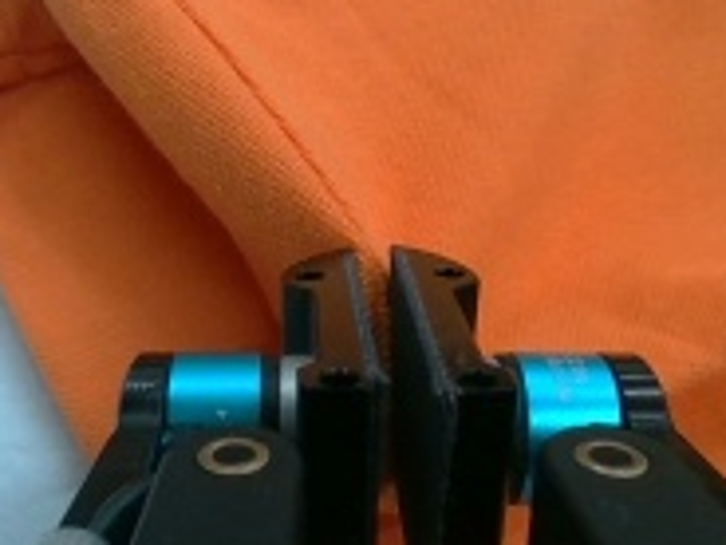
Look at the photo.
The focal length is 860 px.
Measured from the camera, the cloth at x=645, y=80 is 7.3 inches away.
In the comparison between the surface at x=585, y=302 and the surface at x=175, y=535, the closer to the camera is the surface at x=175, y=535.
Comparing the surface at x=195, y=377 with the surface at x=53, y=436, the nearer to the camera is the surface at x=195, y=377.
The distance of the surface at x=195, y=377 from the cloth at x=645, y=80 is about 5.3 inches.
The scene depth at the surface at x=151, y=128 is 4.9 inches.
As the crow flies, the surface at x=53, y=436 to the surface at x=585, y=302 is 3.6 inches.
